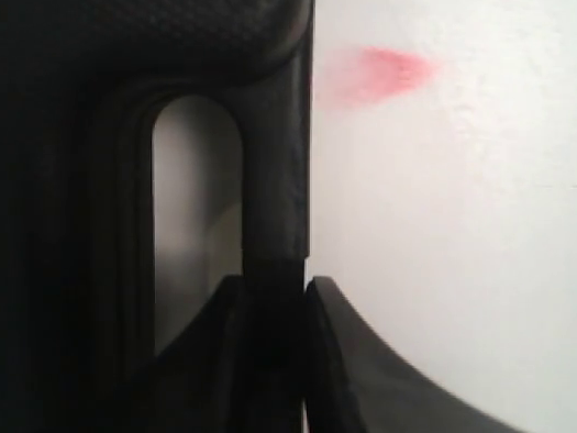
Would pixel (450, 213) be farther from the viewpoint than pixel (248, 95)? Reply YES or NO. YES.
Check whether the distance from the camera to pixel (488, 324) is below 0.27 metres. Reply YES or NO. YES.
Is pixel (565, 335) more in the foreground than pixel (12, 244)? Reply YES or NO. NO.
From the camera, how far is pixel (281, 264)? Reply in plain English. From where the picture was taken, pixel (281, 264) is about 0.113 metres away.
Work out how far pixel (576, 277) is from the camera's viewpoint. Reply in plain English. From where the picture was taken, pixel (576, 277) is about 0.156 metres away.
